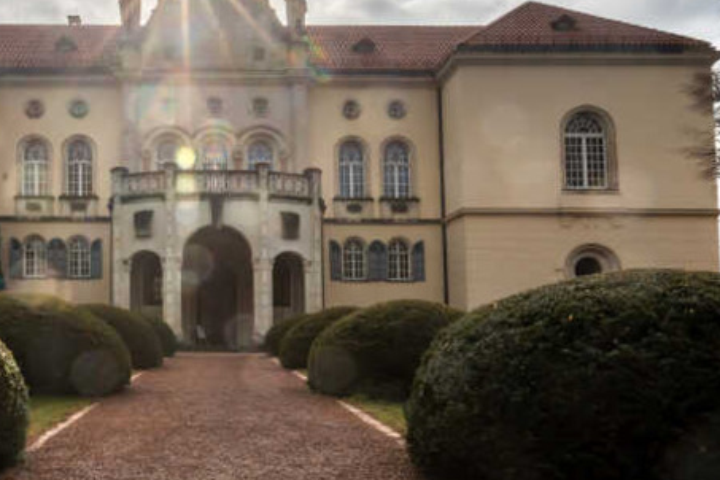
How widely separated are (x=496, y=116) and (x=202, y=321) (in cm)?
1454

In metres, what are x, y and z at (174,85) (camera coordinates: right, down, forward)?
(-7.85, -6.58, 34.31)

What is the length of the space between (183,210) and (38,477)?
73.4 feet

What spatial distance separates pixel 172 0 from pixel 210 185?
10.9 m

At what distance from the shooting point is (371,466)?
27.6ft

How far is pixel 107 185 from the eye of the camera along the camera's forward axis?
33.7m

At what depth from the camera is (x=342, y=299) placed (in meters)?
35.2

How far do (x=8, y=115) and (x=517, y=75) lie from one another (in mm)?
21079

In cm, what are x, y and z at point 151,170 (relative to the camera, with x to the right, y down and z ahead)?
(-804, -268, 3133)

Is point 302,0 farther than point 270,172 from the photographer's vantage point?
Yes

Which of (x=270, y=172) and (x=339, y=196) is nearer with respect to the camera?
(x=270, y=172)

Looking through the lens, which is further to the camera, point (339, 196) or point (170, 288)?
point (339, 196)

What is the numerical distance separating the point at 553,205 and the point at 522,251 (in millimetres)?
2264

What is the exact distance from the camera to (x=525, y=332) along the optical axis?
284 inches

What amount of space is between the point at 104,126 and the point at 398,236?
43.7ft

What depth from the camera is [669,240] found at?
116ft

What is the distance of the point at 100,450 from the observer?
346 inches

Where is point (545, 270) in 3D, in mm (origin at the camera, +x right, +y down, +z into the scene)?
(6990, 1156, 34121)

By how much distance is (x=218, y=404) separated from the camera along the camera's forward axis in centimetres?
1318

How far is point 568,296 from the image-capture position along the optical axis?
24.4 ft

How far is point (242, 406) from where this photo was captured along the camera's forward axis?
42.7 feet
